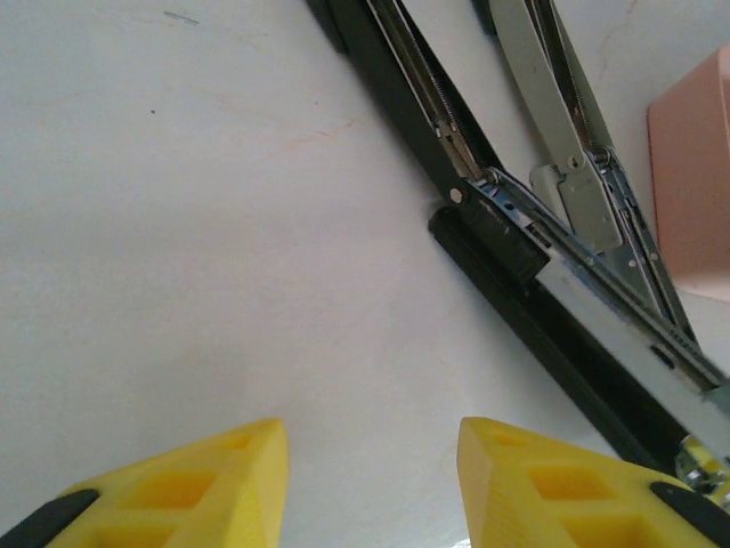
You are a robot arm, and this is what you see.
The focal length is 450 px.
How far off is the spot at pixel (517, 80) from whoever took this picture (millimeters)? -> around 214 mm
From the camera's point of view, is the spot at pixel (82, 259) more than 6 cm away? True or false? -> true
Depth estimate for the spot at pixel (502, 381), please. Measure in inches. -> around 7.3 in
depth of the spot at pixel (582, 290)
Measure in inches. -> around 6.2 in
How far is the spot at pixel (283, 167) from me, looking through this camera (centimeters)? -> around 17.4 cm
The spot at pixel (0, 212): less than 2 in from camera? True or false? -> false
